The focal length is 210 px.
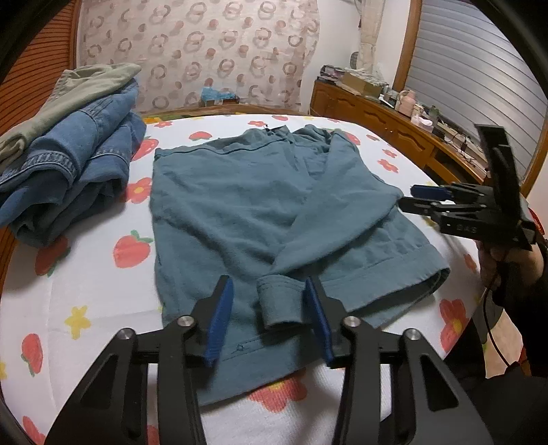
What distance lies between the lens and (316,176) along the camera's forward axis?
0.751 feet

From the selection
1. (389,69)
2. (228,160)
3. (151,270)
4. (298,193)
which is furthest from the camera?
(389,69)

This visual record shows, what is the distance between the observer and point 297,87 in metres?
1.85

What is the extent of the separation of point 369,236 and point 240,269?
11.0cm

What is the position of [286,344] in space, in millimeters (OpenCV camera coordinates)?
(10, 64, 108)

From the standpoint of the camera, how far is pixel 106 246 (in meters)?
0.14

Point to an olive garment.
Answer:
(73, 98)

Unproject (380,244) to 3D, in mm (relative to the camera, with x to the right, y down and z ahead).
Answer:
(95, 11, 163)

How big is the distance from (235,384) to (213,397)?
0.01 meters

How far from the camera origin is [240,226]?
16.0 centimetres

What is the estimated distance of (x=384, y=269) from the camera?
0.460ft

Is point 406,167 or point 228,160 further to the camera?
point 406,167

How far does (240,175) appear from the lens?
21.0cm

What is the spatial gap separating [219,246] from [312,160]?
176 mm

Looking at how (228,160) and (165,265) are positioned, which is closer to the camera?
(165,265)

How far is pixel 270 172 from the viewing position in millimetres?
217

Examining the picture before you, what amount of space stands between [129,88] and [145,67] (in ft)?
6.32

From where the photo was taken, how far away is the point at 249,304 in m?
0.12
